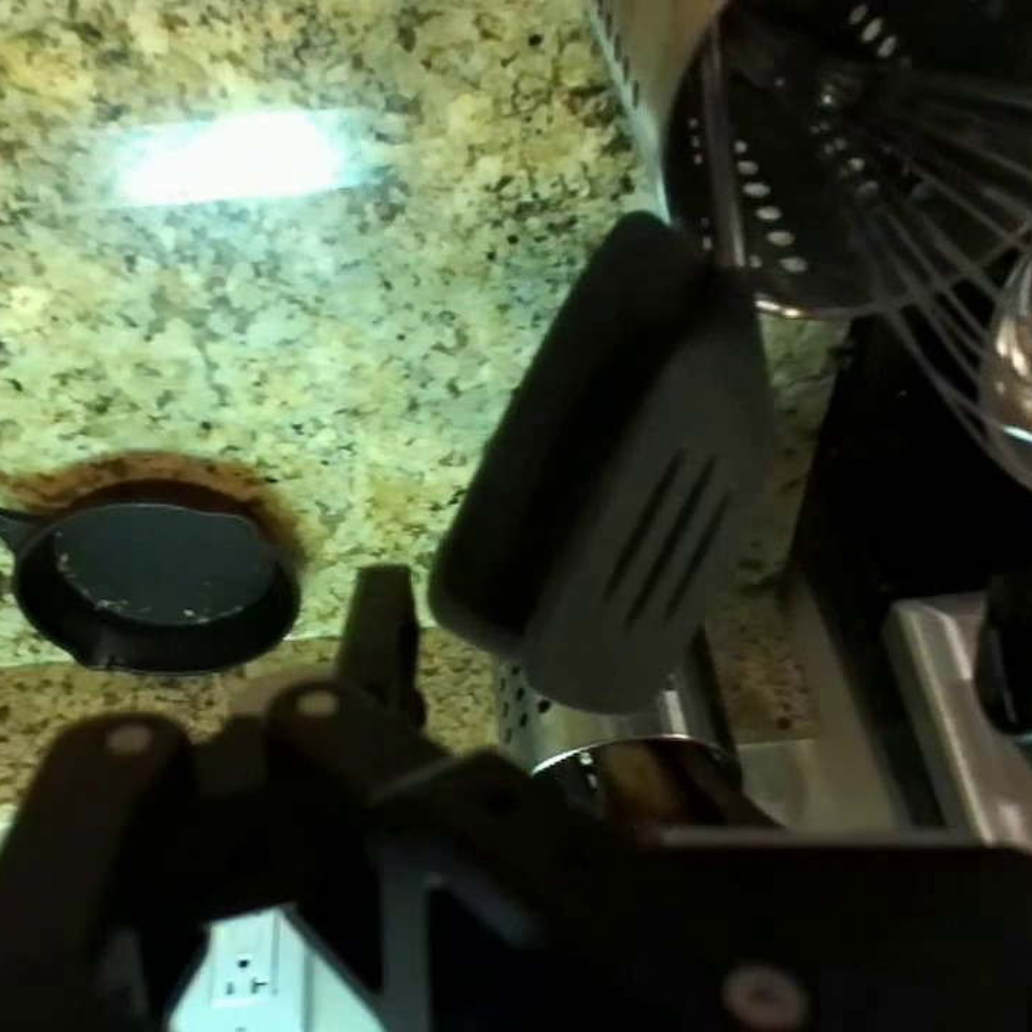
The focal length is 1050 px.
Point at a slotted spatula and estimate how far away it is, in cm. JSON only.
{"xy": [650, 545], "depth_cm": 27.4}
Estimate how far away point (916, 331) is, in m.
0.534
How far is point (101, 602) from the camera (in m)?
0.637
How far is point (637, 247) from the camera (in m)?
0.256
